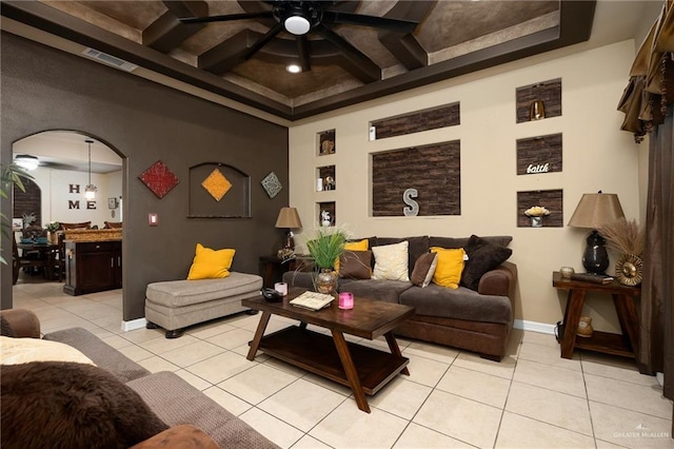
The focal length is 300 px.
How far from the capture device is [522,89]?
349cm

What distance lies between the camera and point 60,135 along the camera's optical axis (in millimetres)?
6609

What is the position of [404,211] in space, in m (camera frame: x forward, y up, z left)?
(4.30, 0.19, -0.96)

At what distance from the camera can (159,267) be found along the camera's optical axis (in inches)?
147

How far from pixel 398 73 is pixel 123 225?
3897 mm

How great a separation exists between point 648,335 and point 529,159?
6.48ft

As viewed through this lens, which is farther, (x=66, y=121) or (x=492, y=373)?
(x=66, y=121)

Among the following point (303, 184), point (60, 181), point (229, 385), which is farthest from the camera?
point (60, 181)

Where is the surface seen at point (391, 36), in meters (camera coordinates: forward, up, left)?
(3.22, 1.99, -0.57)

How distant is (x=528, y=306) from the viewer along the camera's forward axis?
132 inches

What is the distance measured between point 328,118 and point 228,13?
2125mm

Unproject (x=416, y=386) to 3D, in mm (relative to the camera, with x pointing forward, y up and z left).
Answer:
(2238, -1189, -585)

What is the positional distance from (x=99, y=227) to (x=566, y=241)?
11589mm

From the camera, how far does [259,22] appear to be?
3209 millimetres

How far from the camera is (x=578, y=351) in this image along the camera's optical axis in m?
2.78

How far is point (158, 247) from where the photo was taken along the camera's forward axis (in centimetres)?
373

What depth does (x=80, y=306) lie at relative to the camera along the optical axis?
4.38 m

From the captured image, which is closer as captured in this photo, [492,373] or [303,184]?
[492,373]

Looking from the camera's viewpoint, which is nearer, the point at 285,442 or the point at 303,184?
the point at 285,442

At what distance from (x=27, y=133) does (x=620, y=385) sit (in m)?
5.37

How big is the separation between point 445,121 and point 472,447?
3558 millimetres

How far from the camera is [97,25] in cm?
301

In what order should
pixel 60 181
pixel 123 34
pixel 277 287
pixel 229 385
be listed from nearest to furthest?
pixel 229 385, pixel 277 287, pixel 123 34, pixel 60 181
